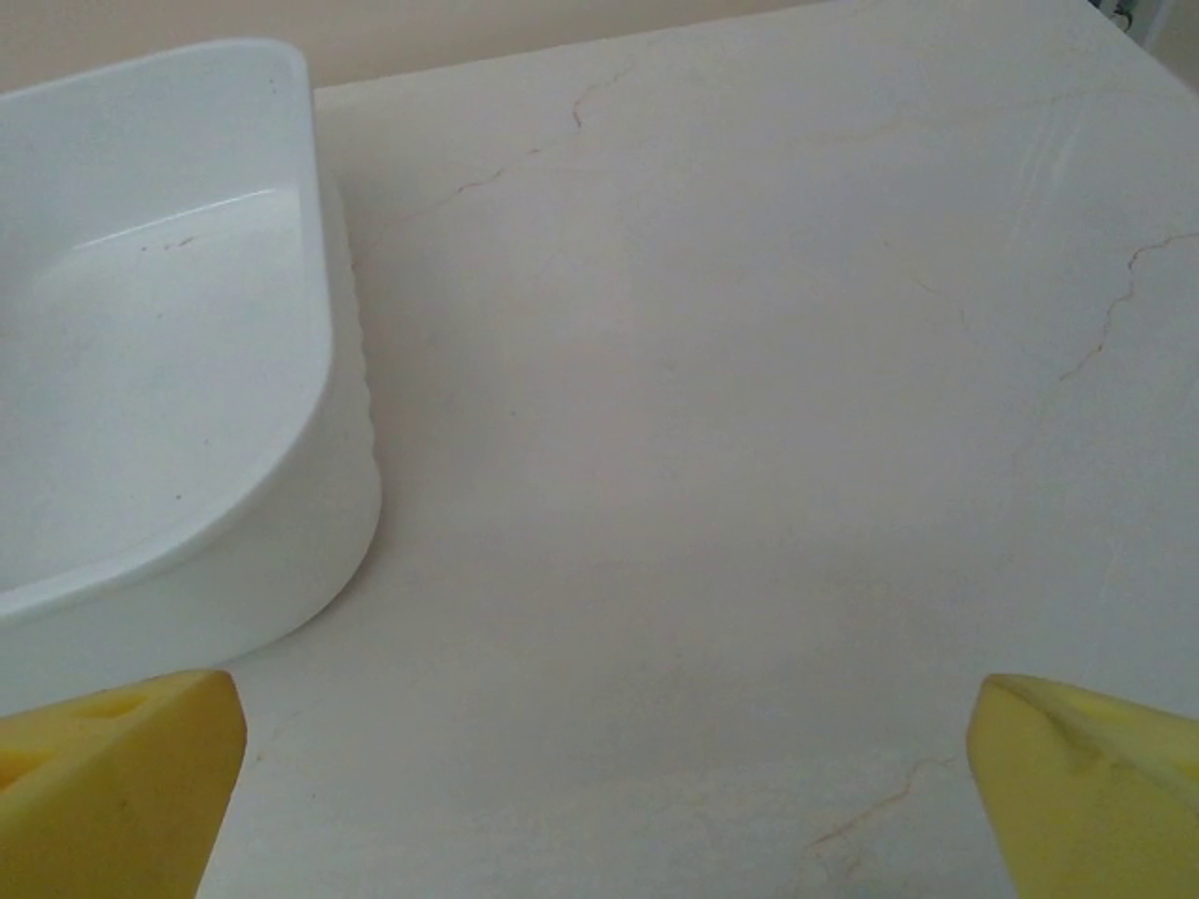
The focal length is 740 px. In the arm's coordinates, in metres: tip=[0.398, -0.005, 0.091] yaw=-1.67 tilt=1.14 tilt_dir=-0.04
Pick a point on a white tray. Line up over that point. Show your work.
White tray: at (190, 476)
Going straight down, the gripper lands at: (650, 838)
Offset right in the image ≈ -0.140 m
Offset up in the image ≈ 0.104 m
Image right, in the arm's axes = (cos(yaw), sin(yaw)) = (cos(-1.67), sin(-1.67)) = (-0.099, -0.995)
Image up, in the arm's axes = (-sin(yaw), cos(yaw)) = (0.995, -0.099)
Move = offset right × image right + offset up × image up = -0.140 × (-0.099, -0.995) + 0.104 × (0.995, -0.099) = (0.117, 0.129) m
Target = tip + move = (0.398, -0.005) + (0.117, 0.129) = (0.515, 0.124) m
Length of the move = √(0.117² + 0.129²) = 0.174 m
Lined up to begin with (within 0.02 m)? 0.174 ≥ 0.02, so no
